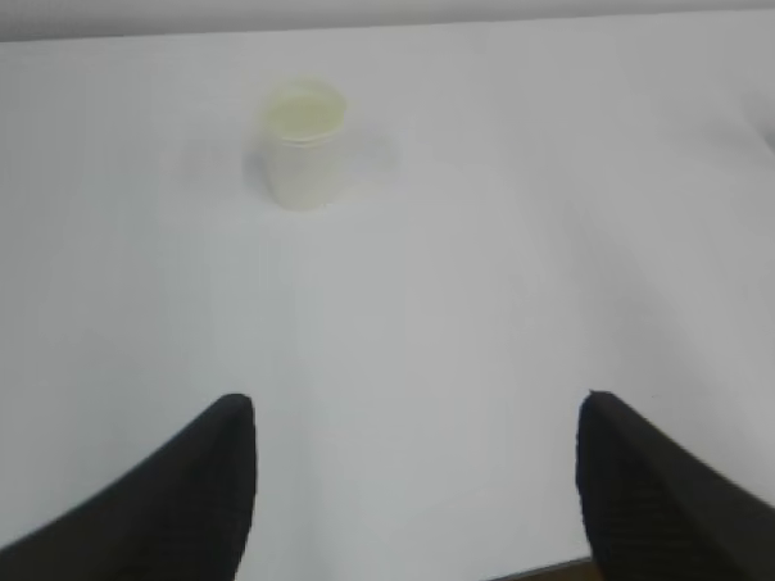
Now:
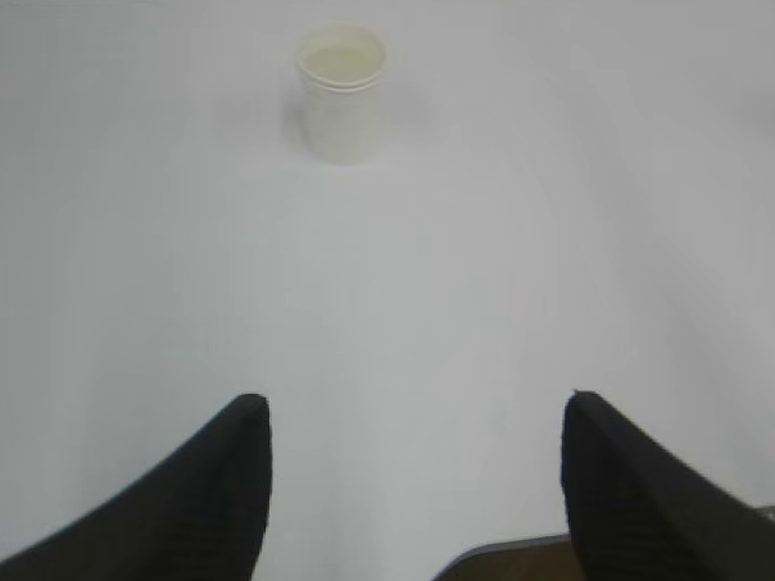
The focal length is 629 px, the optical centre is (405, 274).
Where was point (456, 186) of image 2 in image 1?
[421, 228]
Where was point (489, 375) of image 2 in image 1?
[461, 420]
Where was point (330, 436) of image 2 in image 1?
[309, 495]
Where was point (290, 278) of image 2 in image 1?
[262, 334]
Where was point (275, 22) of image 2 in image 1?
[234, 65]
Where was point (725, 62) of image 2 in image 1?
[675, 86]
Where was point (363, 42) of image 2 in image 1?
[323, 95]
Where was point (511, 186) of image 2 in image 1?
[474, 225]
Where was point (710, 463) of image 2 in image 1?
hidden
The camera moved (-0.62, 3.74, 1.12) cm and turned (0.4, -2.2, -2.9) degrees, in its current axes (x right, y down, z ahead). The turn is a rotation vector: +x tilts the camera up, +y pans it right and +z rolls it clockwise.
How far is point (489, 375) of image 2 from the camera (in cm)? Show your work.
In image 1: (461, 420)
Lens distortion: small
Without the rotation = (461, 420) rotated by (-0.4, 2.2, 2.9) degrees = (478, 428)
Shift in y = 428 - 375 = 53 px
Pixels from centre = 428 - 274 = 154 px
Depth = (focal length × move down - pixels from centre × move ahead) / shift = (629 × 3.74 - 154 × 1.12) / 53 = (2352.46 - 172.48) / 53 = 2179.98 / 53 = 41.1 cm
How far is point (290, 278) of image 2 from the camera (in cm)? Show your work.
In image 1: (262, 334)
Lens distortion: small
Without the rotation = (262, 334) rotated by (-0.4, 2.2, 2.9) degrees = (284, 331)
Shift in y = 331 - 278 = 53 px
Pixels from centre = 331 - 274 = 57 px
Depth = (focal length × move down - pixels from centre × move ahead) / shift = (629 × 3.74 - 57 × 1.12) / 53 = (2352.46 - 63.84) / 53 = 2288.62 / 53 = 43.2 cm
